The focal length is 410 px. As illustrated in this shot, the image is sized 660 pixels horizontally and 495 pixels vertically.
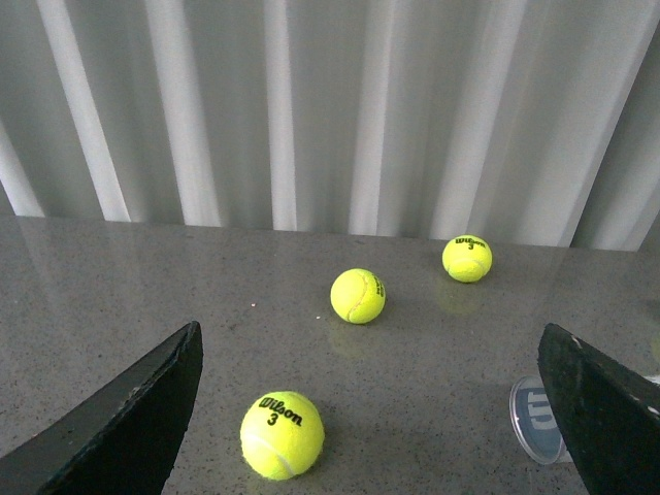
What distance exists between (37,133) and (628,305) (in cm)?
94.3

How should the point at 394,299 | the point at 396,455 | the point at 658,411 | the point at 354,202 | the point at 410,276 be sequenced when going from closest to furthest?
the point at 658,411 < the point at 396,455 < the point at 394,299 < the point at 410,276 < the point at 354,202

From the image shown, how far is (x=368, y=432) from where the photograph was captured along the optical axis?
381 mm

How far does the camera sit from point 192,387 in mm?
94

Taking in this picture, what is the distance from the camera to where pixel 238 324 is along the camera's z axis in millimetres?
501

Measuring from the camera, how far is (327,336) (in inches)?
19.35

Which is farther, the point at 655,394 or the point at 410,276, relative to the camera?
the point at 410,276

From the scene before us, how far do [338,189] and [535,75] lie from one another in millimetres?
334

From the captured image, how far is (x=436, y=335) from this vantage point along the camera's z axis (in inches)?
19.78

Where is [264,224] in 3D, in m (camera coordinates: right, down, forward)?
(-0.117, -0.053, 0.742)

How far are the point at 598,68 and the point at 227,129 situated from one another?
1.768ft

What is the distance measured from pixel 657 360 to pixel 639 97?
1.220 feet

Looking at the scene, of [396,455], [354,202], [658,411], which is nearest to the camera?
[658,411]

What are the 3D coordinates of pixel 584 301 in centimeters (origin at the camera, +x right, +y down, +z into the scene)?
(36.5, 6.9, 58.4)

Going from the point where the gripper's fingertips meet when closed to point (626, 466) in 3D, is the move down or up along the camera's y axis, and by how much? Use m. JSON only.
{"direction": "down", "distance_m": 0.018}

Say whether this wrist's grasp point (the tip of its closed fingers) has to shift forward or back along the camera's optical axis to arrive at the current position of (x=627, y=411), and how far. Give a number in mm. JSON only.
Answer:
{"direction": "back", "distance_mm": 28}

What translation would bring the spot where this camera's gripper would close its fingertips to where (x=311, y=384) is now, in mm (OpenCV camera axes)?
(-27, 115, 327)

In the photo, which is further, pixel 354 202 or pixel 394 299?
pixel 354 202

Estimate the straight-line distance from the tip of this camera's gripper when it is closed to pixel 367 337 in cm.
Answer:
40.2

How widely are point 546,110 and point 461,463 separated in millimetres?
514

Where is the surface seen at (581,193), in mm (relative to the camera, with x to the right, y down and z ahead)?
(399, -95, 648)

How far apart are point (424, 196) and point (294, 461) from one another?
0.499 m

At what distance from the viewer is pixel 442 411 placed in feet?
1.332

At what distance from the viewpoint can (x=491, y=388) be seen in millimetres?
436

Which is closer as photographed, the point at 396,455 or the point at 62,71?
the point at 396,455

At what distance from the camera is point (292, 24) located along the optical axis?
53.3cm

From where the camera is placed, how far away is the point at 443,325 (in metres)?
0.521
